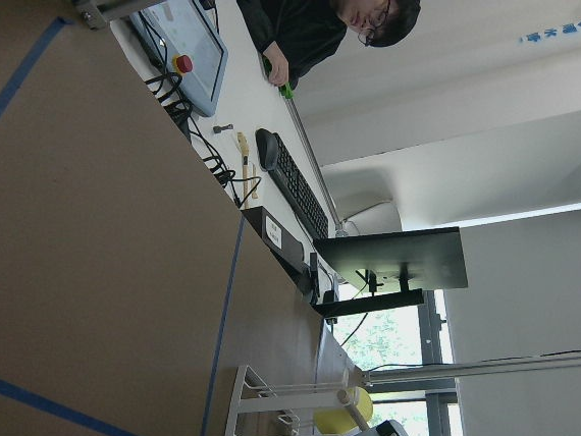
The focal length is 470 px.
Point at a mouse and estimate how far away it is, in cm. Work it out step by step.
Position in the image: (266, 142)
Opposite edges: (264, 128), (271, 169)
Span in the image = √((271 - 264)² + (169 - 128)²) = 42 px
Real span ≈ 10.1 cm
Distance from the camera = focal length · real span / span in the image = 470 · 10.1 / 42 = 113.0 cm
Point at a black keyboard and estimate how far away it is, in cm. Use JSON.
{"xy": [286, 175], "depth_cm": 131.0}
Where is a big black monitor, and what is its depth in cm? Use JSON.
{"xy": [406, 264], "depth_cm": 115.3}
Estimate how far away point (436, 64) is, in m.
2.340
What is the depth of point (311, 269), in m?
1.274
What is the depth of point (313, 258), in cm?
129.5
